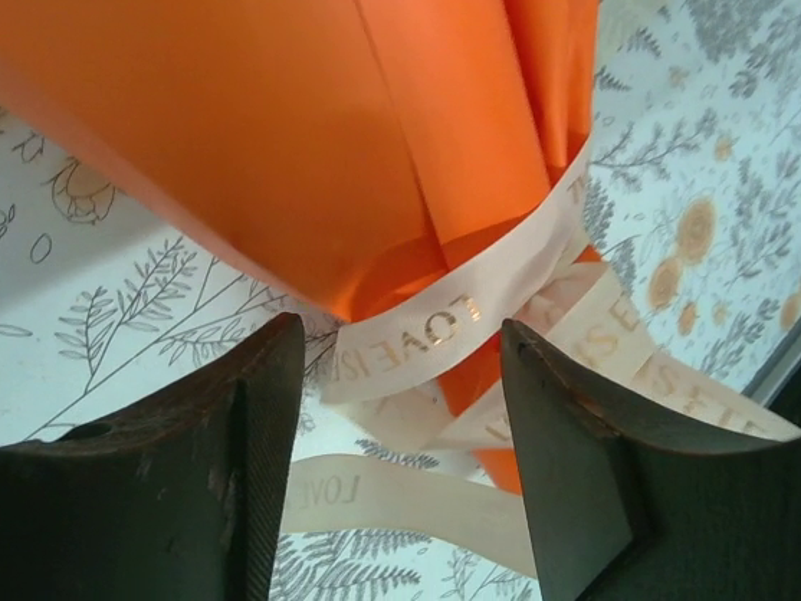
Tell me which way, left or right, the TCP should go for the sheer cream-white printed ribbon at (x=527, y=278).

right

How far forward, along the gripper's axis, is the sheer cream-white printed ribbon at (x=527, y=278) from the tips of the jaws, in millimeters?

~25 millimeters

